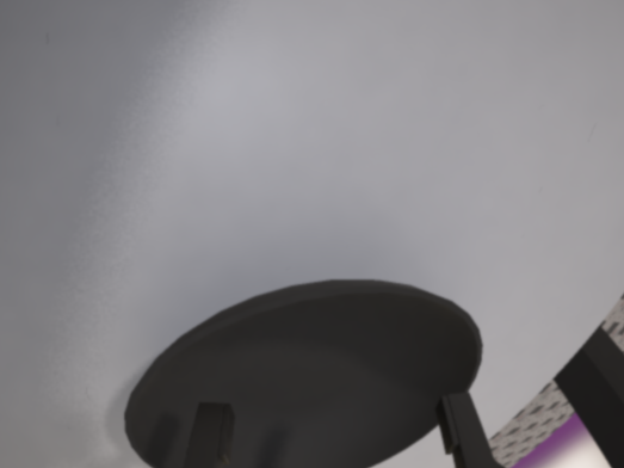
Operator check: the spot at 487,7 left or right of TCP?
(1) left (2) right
(2) right

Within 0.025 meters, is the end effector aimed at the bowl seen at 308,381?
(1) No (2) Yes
(1) No

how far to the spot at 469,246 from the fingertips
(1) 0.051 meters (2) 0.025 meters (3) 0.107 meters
(3) 0.107 meters

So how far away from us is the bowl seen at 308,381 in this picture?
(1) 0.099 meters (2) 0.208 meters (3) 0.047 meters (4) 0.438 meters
(2) 0.208 meters

